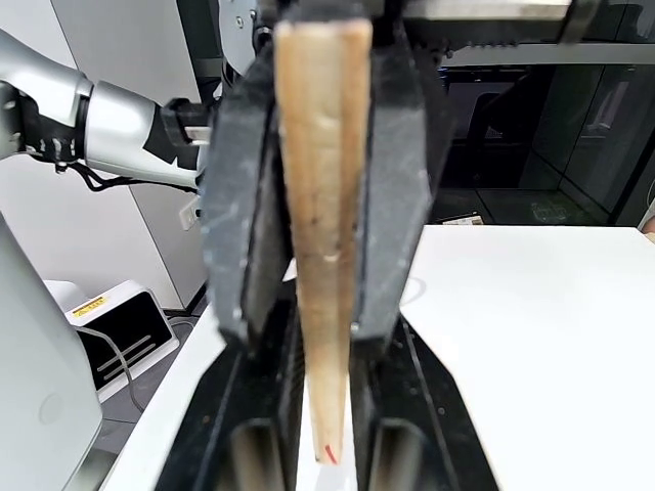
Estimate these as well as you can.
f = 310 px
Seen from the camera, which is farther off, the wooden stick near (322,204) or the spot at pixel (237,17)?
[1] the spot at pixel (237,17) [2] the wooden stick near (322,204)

[1] the spot at pixel (237,17)

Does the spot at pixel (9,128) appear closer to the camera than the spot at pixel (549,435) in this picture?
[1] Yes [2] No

[1] Yes

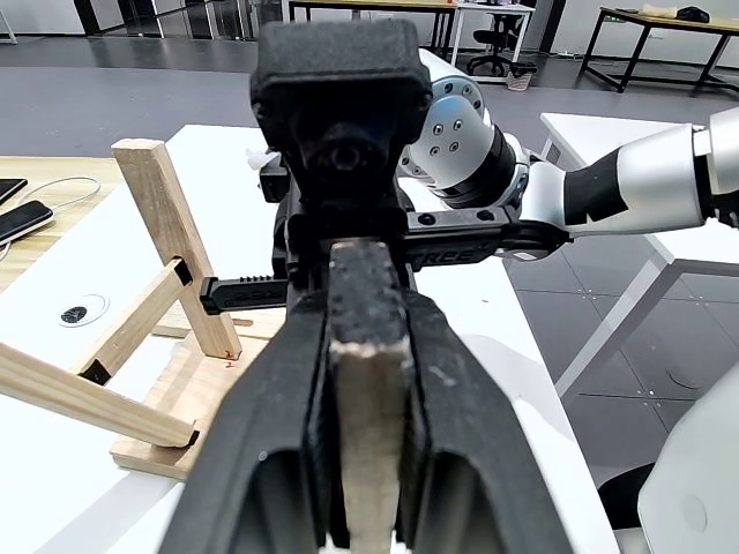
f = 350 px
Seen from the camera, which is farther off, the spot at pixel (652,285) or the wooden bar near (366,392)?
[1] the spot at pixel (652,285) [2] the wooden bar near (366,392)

[1] the spot at pixel (652,285)

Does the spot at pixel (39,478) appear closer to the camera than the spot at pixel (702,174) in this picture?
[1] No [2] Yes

[1] No

